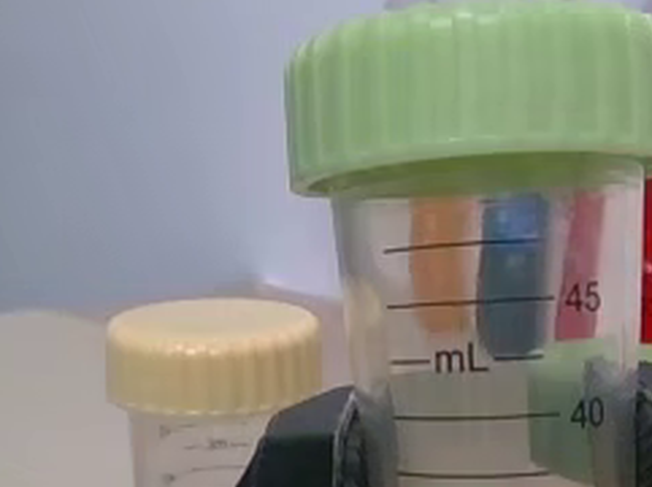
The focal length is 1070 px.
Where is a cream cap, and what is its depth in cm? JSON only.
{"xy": [188, 355], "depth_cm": 16.3}
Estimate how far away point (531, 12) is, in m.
0.074
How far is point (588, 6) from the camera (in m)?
0.075
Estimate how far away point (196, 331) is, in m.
0.166
